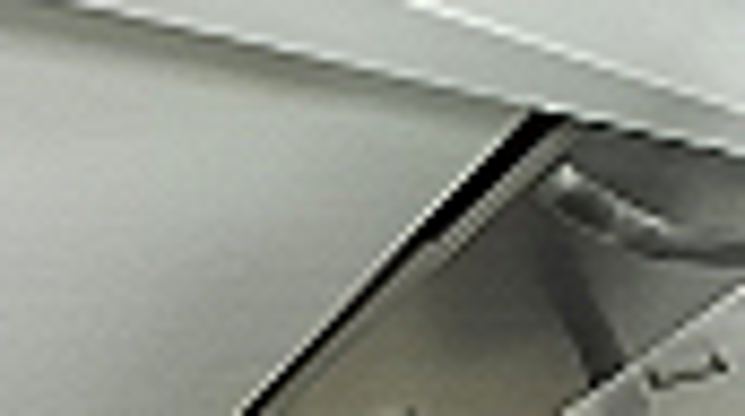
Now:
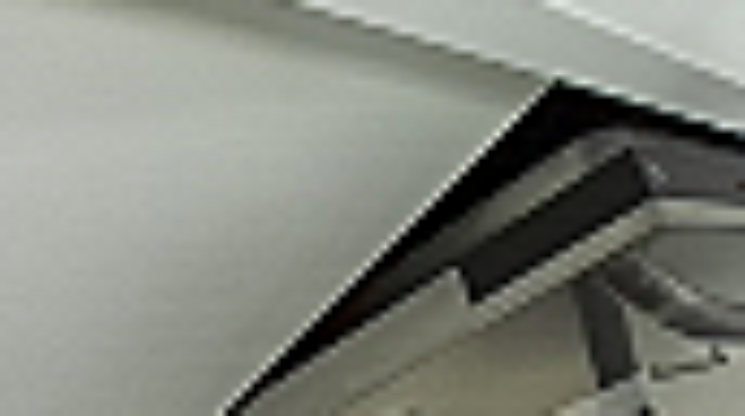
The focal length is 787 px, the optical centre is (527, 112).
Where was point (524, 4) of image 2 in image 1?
[502, 42]
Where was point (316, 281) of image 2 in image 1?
[312, 307]
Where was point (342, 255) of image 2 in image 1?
[337, 281]
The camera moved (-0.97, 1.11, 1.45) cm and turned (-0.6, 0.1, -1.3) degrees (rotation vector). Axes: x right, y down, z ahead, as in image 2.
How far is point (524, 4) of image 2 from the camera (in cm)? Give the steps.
Match in image 1: (502, 42)
Lens distortion: small
Without the rotation = (502, 42) rotated by (0.6, -0.1, 1.3) degrees = (502, 33)
Shift in y = 33 − 4 = 29 px
Pixels from centre = 33 − 112 = -79 px
Depth = (focal length × move down − pixels from centre × move ahead) / shift = (787 × 1.11 − (-79) × 1.45) / 29 = (873.57 − (-114.55)) / 29 = 988.12 / 29 = 34.1 cm
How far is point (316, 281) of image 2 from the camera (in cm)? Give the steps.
Match in image 1: (312, 307)
Lens distortion: small
Without the rotation = (312, 307) rotated by (0.6, -0.1, 1.3) degrees = (307, 293)
Shift in y = 293 − 281 = 12 px
Pixels from centre = 293 − 112 = 181 px
Depth = (focal length × move down − pixels from centre × move ahead) / shift = (787 × 1.11 − 181 × 1.45) / 12 = (873.57 − 262.45) / 12 = 611.12 / 12 = 50.9 cm
